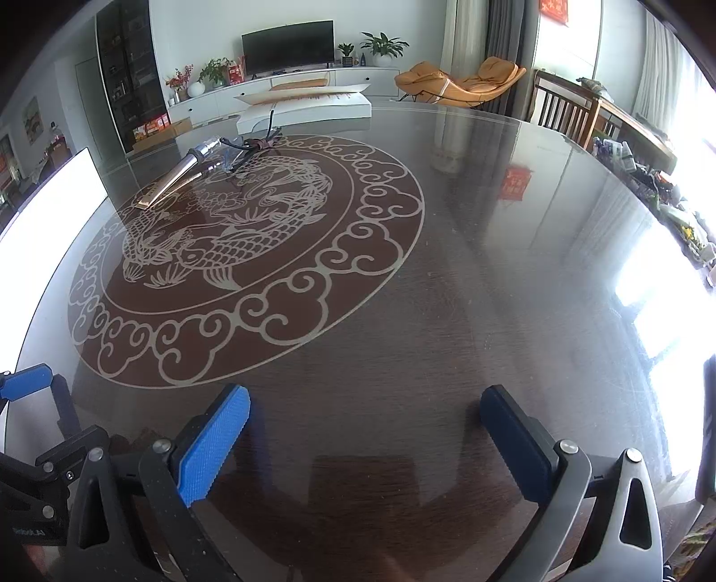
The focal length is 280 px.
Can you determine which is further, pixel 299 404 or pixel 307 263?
pixel 307 263

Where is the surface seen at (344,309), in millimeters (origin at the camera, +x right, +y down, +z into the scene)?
(-9, 1, 143)

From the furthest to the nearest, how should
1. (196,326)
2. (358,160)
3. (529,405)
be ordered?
(358,160)
(196,326)
(529,405)

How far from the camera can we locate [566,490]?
0.041m

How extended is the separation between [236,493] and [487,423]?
0.110 m

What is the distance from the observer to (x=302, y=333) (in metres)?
0.135

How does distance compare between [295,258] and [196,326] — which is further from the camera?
[295,258]

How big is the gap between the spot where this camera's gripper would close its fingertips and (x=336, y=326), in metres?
0.032

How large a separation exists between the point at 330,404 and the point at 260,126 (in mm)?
405

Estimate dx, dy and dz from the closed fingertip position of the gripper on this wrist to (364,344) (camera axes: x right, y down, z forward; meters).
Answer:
(0.000, -0.019, 0.002)

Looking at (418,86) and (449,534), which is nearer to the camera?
(449,534)

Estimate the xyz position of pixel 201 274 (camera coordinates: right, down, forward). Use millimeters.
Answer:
(-106, -22, 160)

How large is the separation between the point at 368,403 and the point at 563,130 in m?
2.316

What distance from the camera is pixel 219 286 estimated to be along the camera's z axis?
153mm

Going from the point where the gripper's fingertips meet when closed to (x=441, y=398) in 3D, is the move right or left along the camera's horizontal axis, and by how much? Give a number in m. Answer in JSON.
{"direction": "right", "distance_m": 0.034}

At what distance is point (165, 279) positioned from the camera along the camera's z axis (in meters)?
0.159

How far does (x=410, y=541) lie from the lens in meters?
0.079

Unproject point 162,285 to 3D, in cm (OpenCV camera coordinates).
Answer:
(-13.9, -1.5, 15.5)

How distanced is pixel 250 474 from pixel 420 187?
0.232 metres

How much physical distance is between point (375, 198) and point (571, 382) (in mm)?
185

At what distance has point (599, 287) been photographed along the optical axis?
0.153m

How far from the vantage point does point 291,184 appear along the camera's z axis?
22.1 cm

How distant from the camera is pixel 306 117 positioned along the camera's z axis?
334 mm

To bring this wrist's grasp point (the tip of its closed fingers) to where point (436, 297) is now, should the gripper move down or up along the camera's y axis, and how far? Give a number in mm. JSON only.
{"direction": "up", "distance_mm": 42}

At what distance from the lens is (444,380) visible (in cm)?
12.0

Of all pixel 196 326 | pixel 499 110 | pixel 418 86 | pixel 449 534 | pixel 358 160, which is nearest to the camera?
pixel 449 534

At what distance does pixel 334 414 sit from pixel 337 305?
2.26 inches
